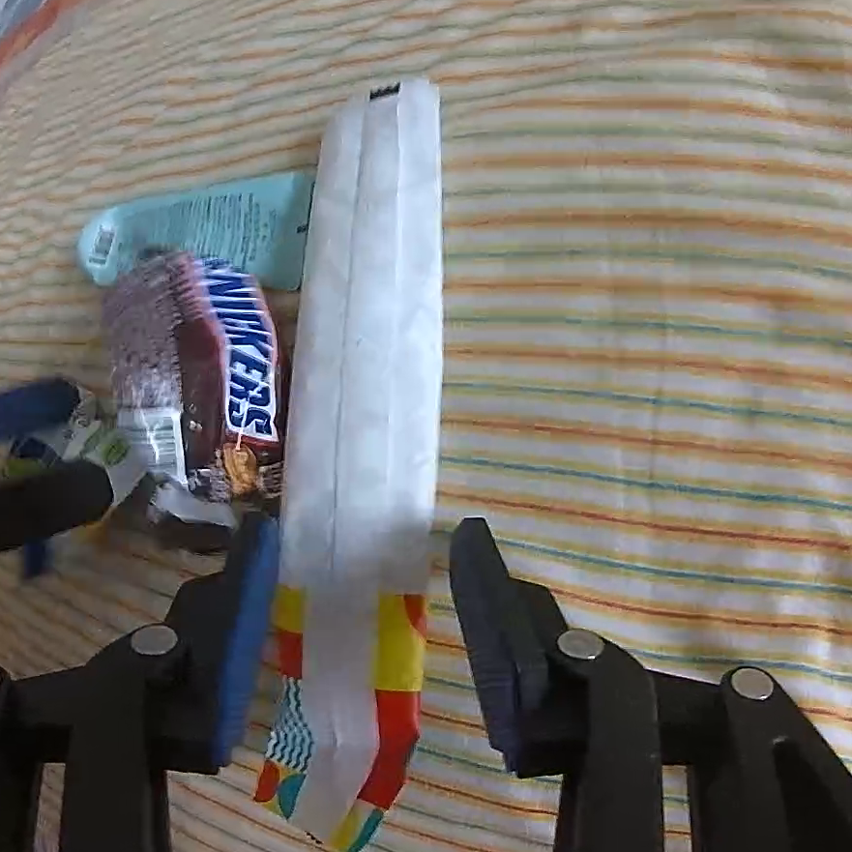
At a constant speed, which of the pale blue packet at pixel x=249, y=222 or the long white wrapper would the camera reach sooner if heading straight for it?

The long white wrapper.

Measuring distance in pixels from the image's bottom edge, which of the long white wrapper or the pale blue packet at pixel x=249, y=222 is closer?

The long white wrapper.

In a re-render with exponential distance fog, which would show weaker contrast, the pale blue packet at pixel x=249, y=222 or the long white wrapper?

The pale blue packet.

